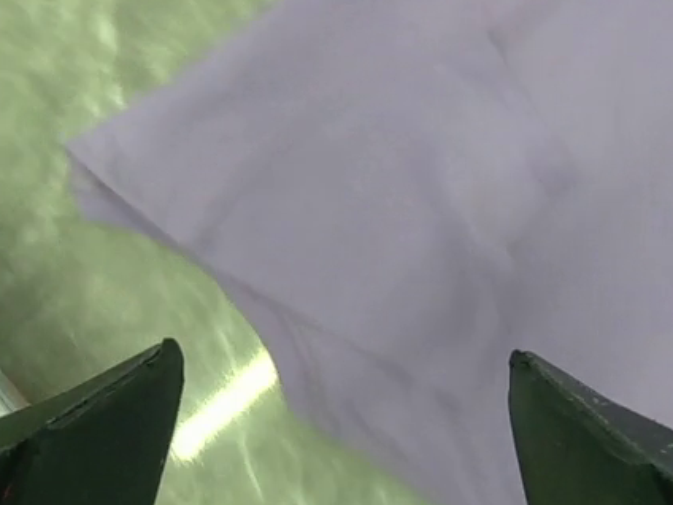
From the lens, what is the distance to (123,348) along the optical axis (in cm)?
37.5

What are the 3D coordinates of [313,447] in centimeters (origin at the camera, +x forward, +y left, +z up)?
(36.2, 1.4, -11.5)

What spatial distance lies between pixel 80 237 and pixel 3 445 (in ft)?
1.056

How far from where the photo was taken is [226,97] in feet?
1.296

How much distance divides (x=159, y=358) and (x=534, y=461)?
82mm

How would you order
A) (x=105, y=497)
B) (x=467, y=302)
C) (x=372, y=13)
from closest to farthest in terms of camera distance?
(x=105, y=497)
(x=467, y=302)
(x=372, y=13)

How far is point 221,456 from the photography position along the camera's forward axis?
0.364m

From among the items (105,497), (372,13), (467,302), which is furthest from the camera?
(372,13)

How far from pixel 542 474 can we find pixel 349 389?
256 millimetres

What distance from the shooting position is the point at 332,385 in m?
0.367

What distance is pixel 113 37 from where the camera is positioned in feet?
1.325

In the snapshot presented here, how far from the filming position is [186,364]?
0.372 metres

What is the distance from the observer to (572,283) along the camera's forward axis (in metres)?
0.369

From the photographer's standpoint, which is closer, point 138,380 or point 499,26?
point 138,380

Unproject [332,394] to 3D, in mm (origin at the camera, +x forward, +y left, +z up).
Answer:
(366, 2, -85)

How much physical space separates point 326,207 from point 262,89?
84 millimetres

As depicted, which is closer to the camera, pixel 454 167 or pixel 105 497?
pixel 105 497

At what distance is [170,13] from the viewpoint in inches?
15.93

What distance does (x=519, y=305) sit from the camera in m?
0.368

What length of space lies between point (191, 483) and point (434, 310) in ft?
0.579

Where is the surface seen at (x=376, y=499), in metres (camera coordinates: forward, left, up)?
(0.357, -0.024, -0.145)

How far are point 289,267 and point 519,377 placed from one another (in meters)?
0.252

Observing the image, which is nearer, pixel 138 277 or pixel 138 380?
pixel 138 380
